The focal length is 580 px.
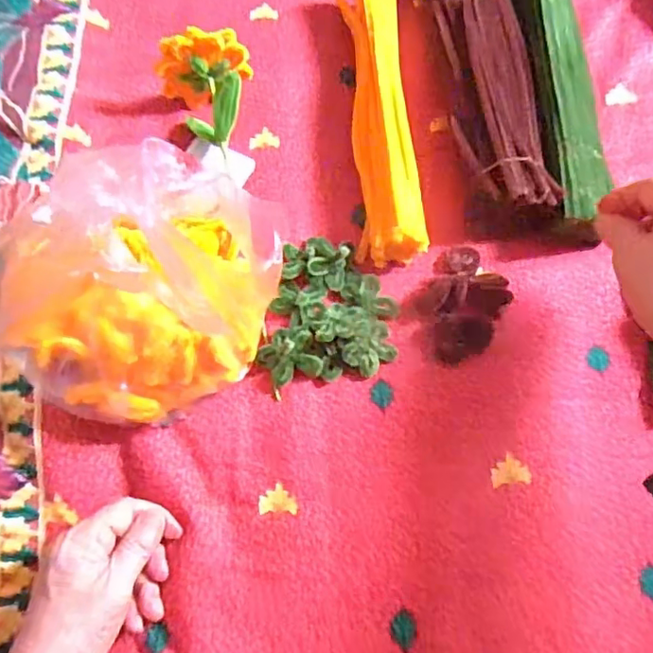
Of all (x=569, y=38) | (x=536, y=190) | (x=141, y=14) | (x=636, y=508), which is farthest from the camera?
(x=141, y=14)

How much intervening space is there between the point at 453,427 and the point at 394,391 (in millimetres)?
49

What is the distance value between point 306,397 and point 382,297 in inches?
3.82

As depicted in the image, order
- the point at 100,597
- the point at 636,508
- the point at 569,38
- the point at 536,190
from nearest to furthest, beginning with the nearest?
1. the point at 100,597
2. the point at 636,508
3. the point at 536,190
4. the point at 569,38

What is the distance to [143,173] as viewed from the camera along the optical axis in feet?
0.893

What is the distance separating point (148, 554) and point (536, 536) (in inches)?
10.13

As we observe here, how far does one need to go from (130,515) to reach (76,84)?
37.1cm

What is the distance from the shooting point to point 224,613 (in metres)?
0.372

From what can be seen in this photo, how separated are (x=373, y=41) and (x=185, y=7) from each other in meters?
0.205

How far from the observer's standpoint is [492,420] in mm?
416

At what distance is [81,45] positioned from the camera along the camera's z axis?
53.0 centimetres

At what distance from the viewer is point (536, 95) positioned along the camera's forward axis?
1.526 ft

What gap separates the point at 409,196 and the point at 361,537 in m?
0.251

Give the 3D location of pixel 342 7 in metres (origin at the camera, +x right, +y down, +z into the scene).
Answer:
(0.015, -0.299, 0.541)

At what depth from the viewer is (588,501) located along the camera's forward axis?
393mm

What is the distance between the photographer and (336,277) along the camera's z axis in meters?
0.447

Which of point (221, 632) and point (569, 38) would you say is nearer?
point (221, 632)

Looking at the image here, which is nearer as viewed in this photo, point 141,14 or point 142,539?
point 142,539

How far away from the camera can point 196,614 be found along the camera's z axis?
37.3cm

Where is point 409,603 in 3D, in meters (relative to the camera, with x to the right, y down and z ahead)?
(0.053, 0.179, 0.374)

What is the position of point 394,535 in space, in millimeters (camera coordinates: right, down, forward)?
(45, 140, 389)

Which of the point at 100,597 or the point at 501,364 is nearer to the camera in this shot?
the point at 100,597

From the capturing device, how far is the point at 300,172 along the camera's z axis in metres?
0.487
